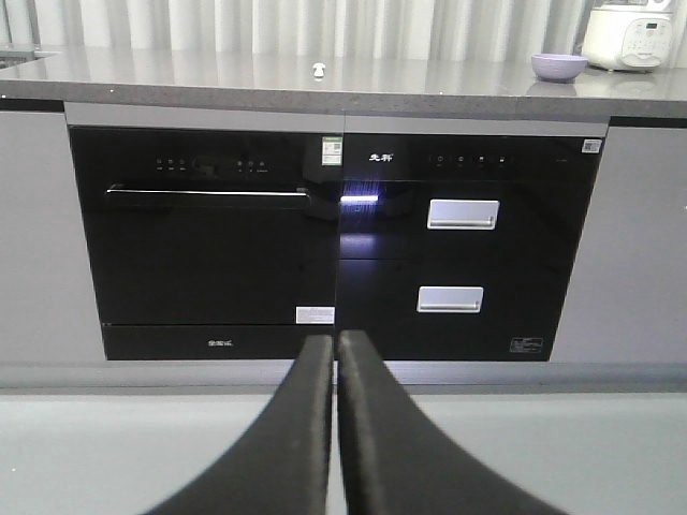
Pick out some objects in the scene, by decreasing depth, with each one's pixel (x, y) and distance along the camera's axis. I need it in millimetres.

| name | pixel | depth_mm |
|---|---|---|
| white rice cooker | [620, 34] | 1511 |
| purple bowl | [550, 67] | 1303 |
| black built-in oven | [203, 244] | 1263 |

